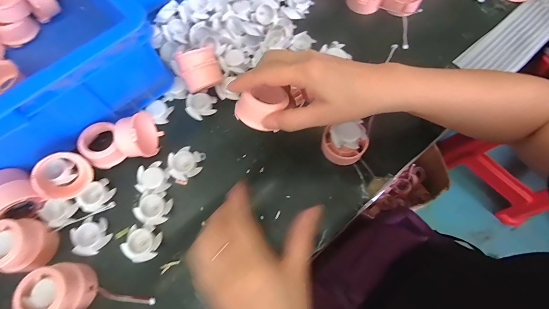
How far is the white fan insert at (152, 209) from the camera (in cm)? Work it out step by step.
Endpoints: (132, 209), (171, 208)
True span: about 4.7 cm
Apparent span = sqrt((171 - 132)^2 + (209 - 208)^2) = 39 px
Focal length: about 280 px
Depth = focal length * true span / apparent span = 280 * 4.7 / 39 = 33.7 cm
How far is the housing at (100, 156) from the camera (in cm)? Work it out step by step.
Endpoints: (91, 125), (108, 169)
True span: about 5.8 cm
Apparent span = sqrt((108 - 91)^2 + (169 - 125)^2) = 47 px
Depth = focal length * true span / apparent span = 280 * 5.8 / 47 = 34.6 cm
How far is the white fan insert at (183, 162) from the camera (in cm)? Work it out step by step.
Endpoints: (167, 158), (205, 158)
True span: about 4.8 cm
Apparent span = 205 - 167 = 38 px
Depth = focal length * true span / apparent span = 280 * 4.8 / 38 = 35.4 cm
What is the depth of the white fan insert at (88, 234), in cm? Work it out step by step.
Endpoints: (69, 235), (112, 235)
True span: about 5.0 cm
Apparent span = 112 - 69 = 43 px
Depth = focal length * true span / apparent span = 280 * 5.0 / 43 = 32.6 cm
